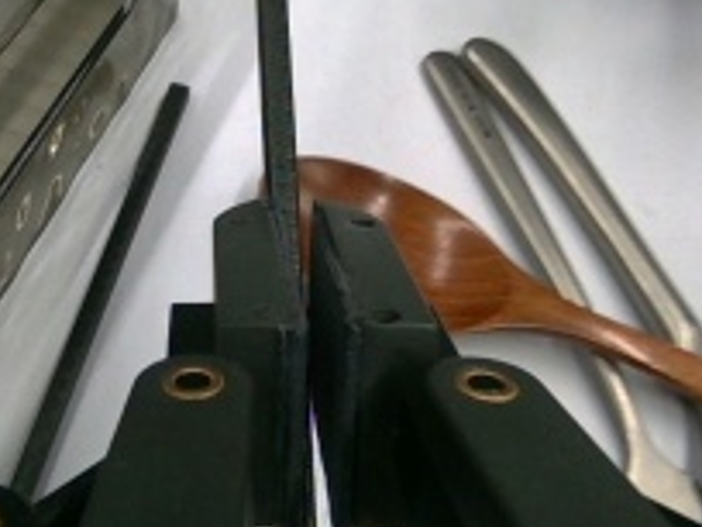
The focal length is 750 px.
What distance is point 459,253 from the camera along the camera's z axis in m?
0.19

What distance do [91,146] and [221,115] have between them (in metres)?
0.04

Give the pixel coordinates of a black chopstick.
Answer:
(270, 46)

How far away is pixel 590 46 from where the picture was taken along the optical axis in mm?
260

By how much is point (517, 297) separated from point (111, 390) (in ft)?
0.32

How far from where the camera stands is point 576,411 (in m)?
0.19

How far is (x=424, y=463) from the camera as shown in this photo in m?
0.07

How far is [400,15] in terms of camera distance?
0.25 m

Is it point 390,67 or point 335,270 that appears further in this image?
point 390,67

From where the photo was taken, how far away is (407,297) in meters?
0.08

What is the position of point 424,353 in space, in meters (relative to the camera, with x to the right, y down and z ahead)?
(0.007, 0.009, 0.080)

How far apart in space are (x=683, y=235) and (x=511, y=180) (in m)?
0.05

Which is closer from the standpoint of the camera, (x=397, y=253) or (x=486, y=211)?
(x=397, y=253)

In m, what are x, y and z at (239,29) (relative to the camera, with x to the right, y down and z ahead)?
(-0.036, -0.076, 0.235)

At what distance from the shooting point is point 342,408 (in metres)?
0.08

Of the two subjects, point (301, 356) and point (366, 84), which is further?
point (366, 84)

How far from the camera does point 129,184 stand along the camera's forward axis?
19.8 centimetres

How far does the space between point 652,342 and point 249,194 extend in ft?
0.34
